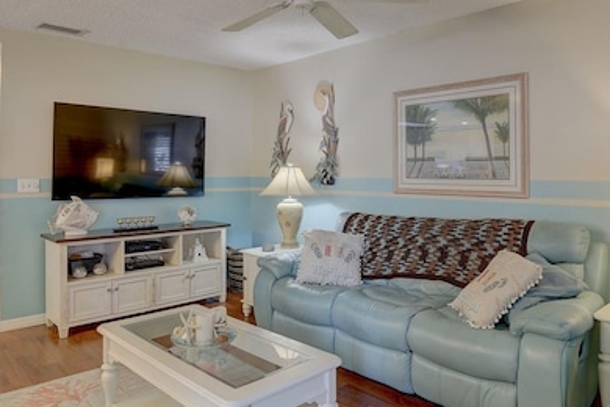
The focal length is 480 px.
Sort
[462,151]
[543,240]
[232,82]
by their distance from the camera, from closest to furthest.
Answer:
1. [543,240]
2. [462,151]
3. [232,82]

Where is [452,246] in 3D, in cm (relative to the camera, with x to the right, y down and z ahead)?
(97, 27, 318)

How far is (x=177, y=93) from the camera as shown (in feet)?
15.7

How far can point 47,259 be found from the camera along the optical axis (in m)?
3.99

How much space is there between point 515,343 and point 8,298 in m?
3.71

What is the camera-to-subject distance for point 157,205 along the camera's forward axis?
4.73 m

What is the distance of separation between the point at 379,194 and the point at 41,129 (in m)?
2.90

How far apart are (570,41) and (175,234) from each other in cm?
343

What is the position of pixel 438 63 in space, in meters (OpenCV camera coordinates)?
(1.04, -1.09, 3.63)

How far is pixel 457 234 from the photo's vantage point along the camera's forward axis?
3.24m

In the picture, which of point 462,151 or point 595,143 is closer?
point 595,143

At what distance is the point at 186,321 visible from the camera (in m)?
2.49

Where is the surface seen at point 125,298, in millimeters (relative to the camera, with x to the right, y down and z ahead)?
(-1515, 786, 4130)

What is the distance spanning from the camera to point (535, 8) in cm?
307

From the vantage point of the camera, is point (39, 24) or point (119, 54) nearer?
point (39, 24)

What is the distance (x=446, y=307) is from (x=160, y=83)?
341 cm

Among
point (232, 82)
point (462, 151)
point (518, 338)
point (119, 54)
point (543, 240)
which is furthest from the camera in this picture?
point (232, 82)

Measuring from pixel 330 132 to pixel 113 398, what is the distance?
2816mm

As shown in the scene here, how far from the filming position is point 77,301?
3.86m

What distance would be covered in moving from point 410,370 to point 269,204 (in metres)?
2.86

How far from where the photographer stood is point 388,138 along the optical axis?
4.04 metres

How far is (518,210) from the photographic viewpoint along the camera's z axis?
3.28 m

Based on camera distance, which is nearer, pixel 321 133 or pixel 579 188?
pixel 579 188
